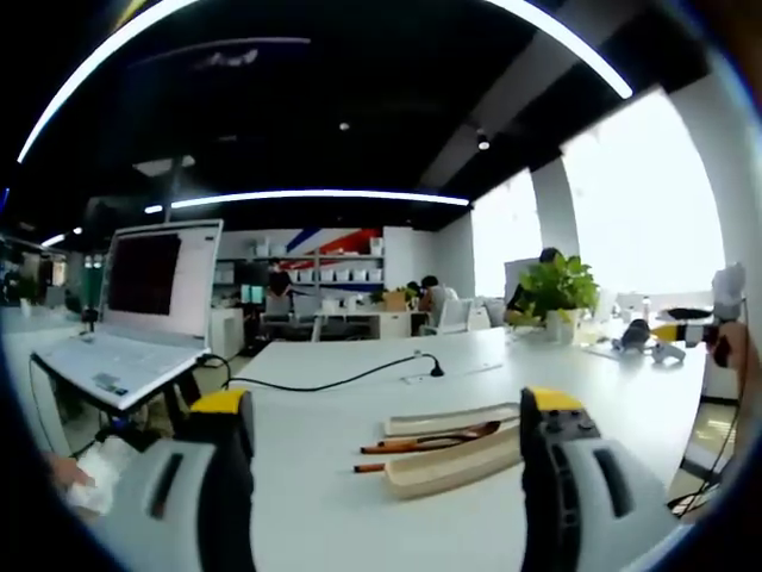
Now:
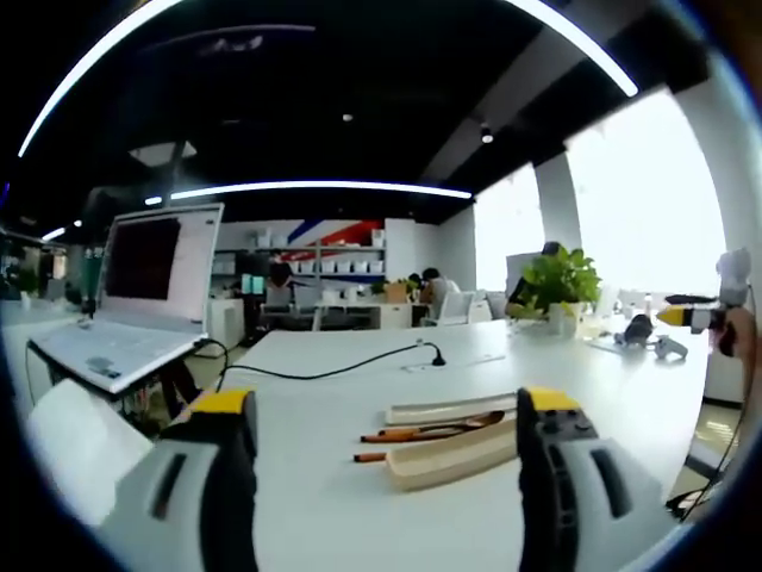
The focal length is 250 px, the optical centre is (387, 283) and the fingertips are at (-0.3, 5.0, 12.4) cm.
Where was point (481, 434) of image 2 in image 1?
[477, 444]
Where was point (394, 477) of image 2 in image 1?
[392, 486]
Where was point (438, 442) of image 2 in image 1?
[436, 453]
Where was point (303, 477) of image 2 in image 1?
[304, 487]
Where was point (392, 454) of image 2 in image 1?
[390, 465]
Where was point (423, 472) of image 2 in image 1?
[421, 481]
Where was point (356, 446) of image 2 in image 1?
[356, 457]
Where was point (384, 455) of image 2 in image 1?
[382, 465]
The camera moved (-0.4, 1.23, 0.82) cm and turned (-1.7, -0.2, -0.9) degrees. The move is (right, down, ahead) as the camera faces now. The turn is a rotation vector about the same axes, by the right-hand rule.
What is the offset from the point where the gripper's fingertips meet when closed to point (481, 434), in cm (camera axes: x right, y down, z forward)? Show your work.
Same point in image 1: (477, 444)
Lens distortion: too large to triangulate
Depth by eye: about 25.8 cm
Right of the camera: about 11.9 cm
Down from the camera: about 19.2 cm
From the fingertips = (right, down, depth) - fingertips = (11.9, 19.2, 25.8) - (-0.3, 5.0, 12.4) = (12.2, 14.2, 13.4) cm
Between the fingers? no
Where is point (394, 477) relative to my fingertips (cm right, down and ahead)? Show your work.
Same point in image 1: (392, 486)
Lens distortion: too large to triangulate
Depth by eye: about 19.2 cm
Right of the camera: about 0.7 cm
Down from the camera: about 19.2 cm
From the fingertips = (right, down, depth) - fingertips = (0.7, 19.2, 19.2) - (-0.3, 5.0, 12.4) = (1.0, 14.2, 6.8) cm
Between the fingers? no
